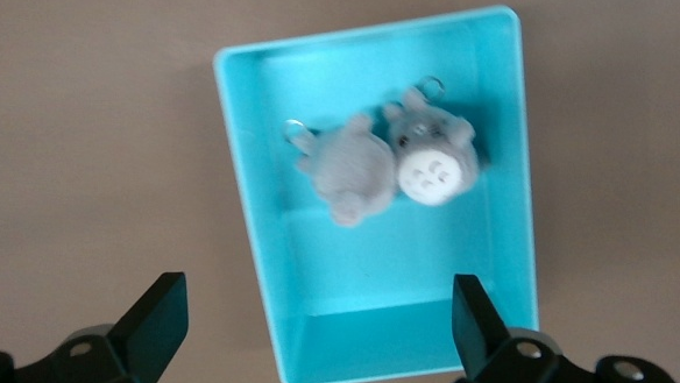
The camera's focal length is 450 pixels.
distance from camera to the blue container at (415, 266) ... 50.4 cm.
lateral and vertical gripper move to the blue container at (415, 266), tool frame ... 8.4 cm to the right; 11.8 cm down.
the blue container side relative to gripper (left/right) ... Right.
